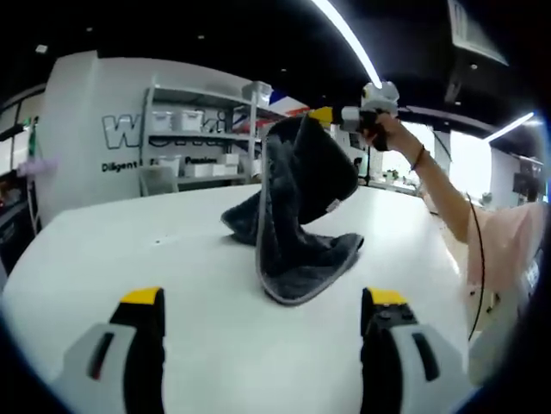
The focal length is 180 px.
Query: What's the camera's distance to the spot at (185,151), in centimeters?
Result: 237 cm
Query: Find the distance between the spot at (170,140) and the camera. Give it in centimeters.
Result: 215 cm
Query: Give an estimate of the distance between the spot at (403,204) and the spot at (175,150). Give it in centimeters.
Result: 269 cm
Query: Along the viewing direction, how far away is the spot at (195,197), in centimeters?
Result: 84 cm
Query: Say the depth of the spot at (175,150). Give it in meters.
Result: 2.25 m
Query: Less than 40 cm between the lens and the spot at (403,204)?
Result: no
